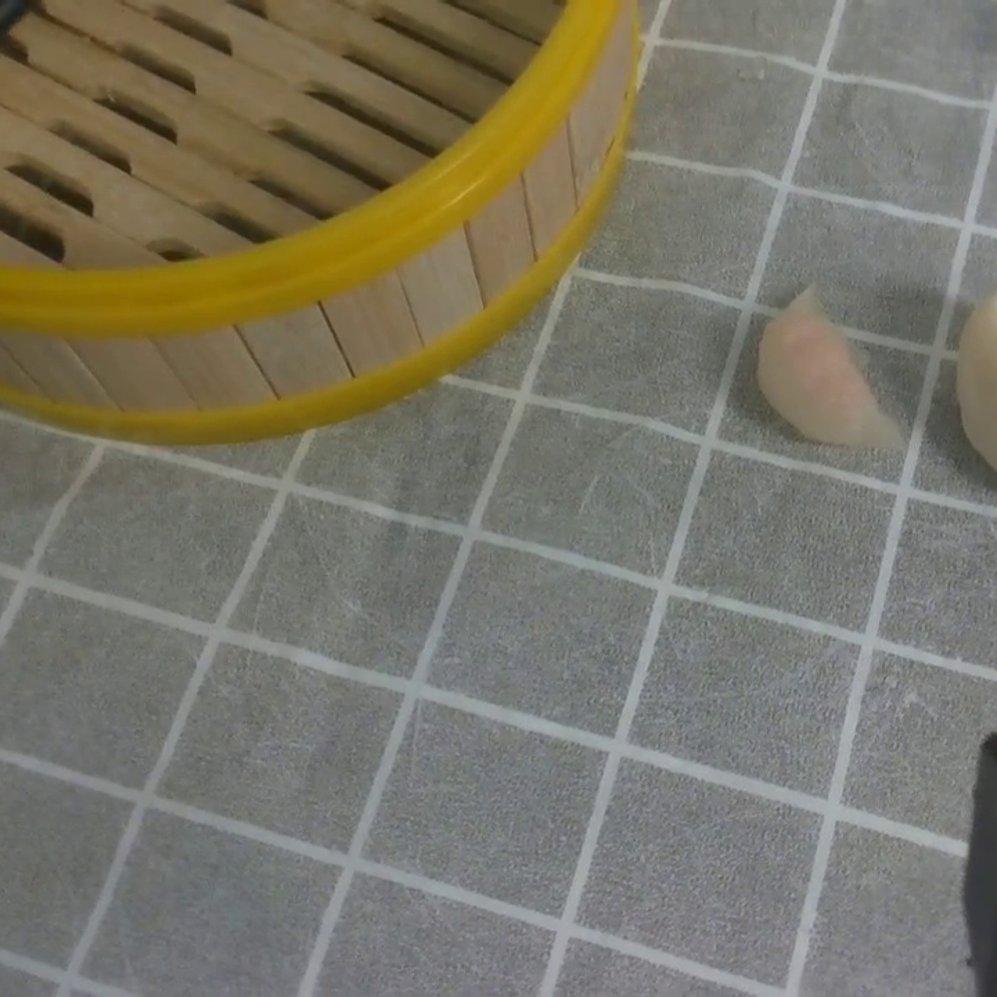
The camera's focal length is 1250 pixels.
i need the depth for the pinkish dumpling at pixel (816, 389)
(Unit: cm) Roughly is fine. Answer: 30 centimeters
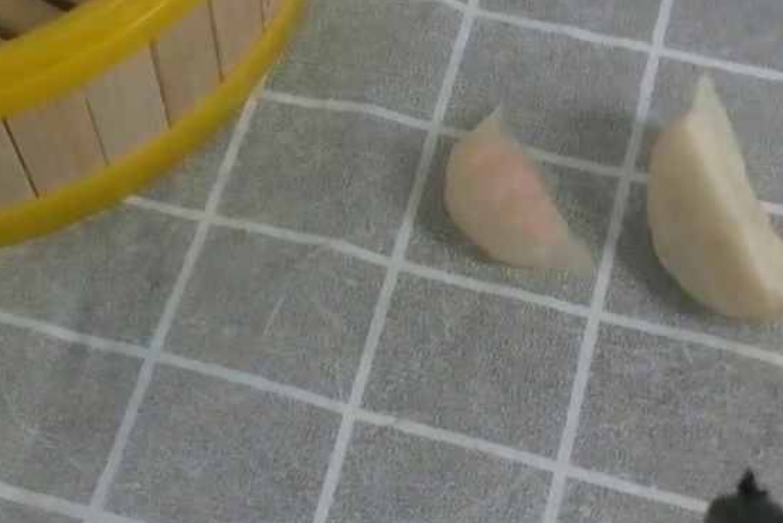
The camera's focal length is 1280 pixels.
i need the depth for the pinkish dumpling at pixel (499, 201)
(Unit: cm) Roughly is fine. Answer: 30 centimeters
